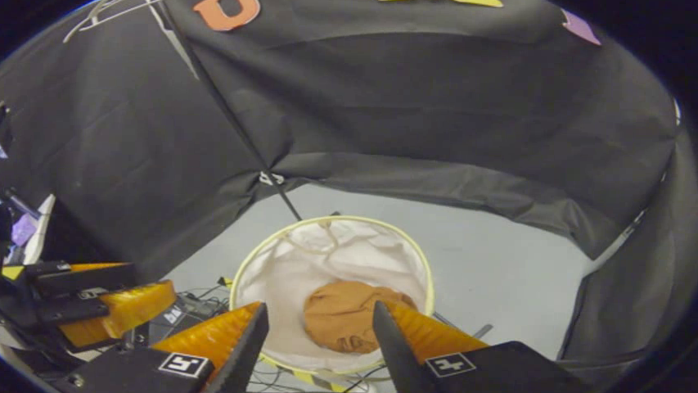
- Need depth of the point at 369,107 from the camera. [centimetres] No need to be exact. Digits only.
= 76
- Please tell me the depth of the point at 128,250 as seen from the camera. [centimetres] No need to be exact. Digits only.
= 85
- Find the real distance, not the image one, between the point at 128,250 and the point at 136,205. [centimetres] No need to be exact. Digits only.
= 28
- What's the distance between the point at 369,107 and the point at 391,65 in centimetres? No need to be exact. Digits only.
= 20
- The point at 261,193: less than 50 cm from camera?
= Nope.
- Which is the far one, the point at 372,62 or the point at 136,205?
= point at 136,205
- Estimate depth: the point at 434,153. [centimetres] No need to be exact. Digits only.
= 89
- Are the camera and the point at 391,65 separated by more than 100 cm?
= Nope.
